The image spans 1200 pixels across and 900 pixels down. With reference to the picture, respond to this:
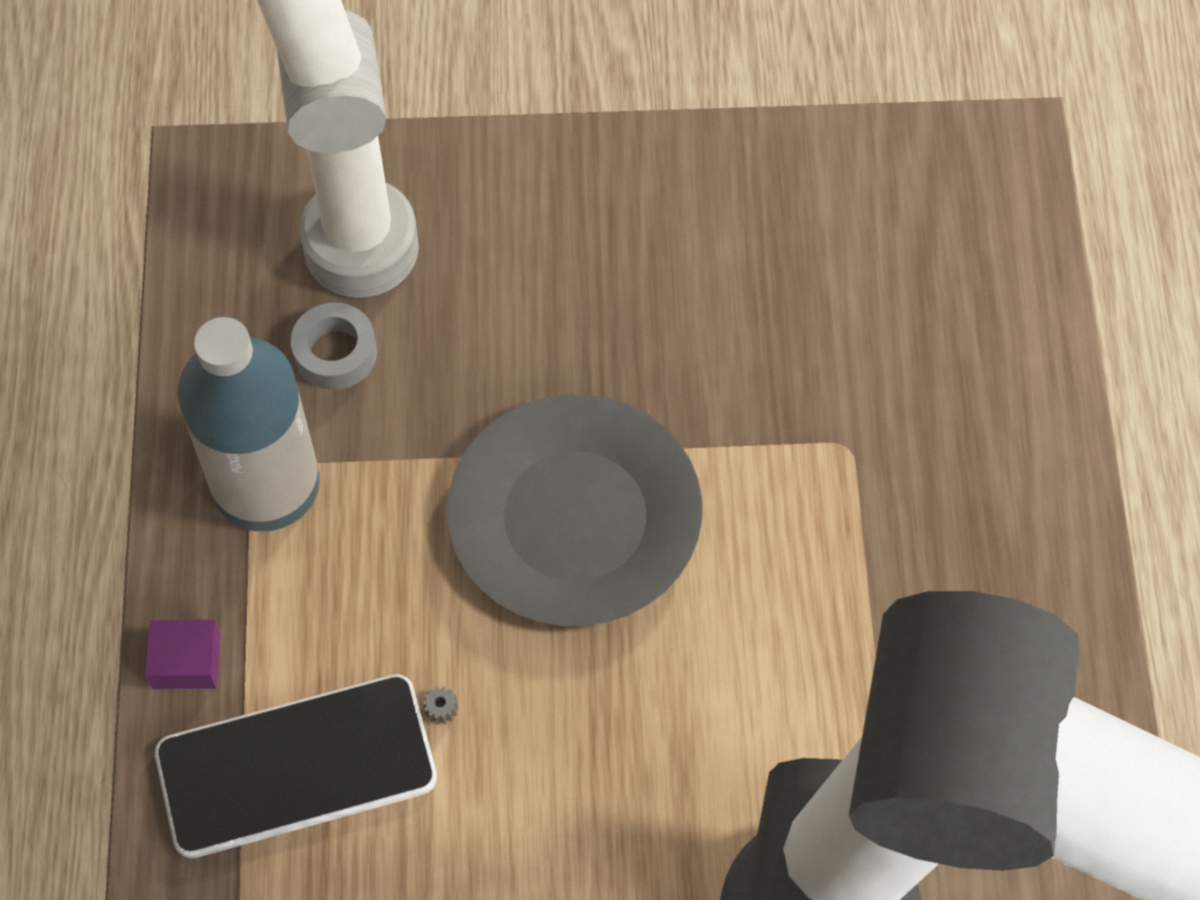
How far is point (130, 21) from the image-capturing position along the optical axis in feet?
8.054

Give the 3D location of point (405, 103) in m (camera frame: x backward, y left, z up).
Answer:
(-2.407, 0.203, 0.362)

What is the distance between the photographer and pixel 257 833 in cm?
131.9

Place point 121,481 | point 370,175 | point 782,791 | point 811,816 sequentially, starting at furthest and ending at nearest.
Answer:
point 121,481
point 370,175
point 782,791
point 811,816

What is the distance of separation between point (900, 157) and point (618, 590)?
369 millimetres

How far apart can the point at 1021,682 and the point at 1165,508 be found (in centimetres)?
130.2

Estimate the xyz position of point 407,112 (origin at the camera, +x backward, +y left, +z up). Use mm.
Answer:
(-2402, 201, 352)

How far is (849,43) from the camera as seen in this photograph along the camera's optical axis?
2.439 metres

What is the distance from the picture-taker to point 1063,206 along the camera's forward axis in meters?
1.515

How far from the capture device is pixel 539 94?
2412 millimetres

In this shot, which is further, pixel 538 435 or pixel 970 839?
pixel 538 435

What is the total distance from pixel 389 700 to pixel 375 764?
0.131ft

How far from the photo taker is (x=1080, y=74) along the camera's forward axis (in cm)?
242.1

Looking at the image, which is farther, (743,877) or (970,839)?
(743,877)

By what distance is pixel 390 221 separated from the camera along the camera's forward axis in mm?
1471

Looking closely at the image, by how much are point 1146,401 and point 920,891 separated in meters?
1.044

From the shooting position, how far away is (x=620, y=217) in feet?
4.963
